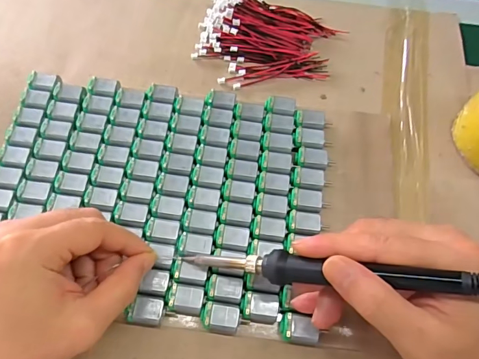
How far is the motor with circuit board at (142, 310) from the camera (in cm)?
28.8
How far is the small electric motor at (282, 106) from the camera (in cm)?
36.3
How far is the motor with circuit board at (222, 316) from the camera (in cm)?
28.7
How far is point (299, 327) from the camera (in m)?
0.279
